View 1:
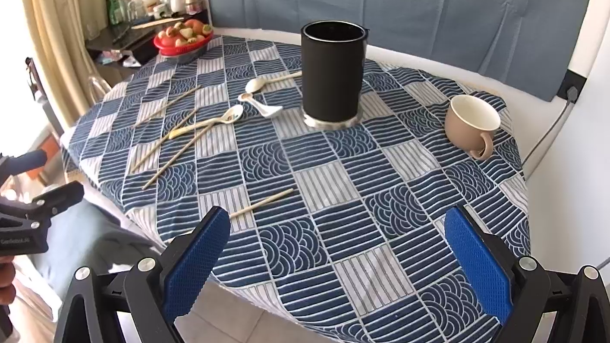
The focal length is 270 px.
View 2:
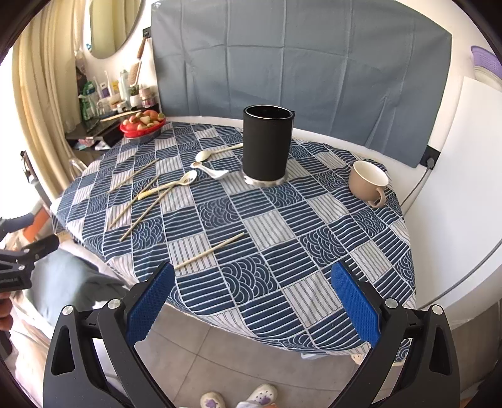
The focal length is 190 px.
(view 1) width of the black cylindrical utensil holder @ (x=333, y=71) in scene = 3.9 in.
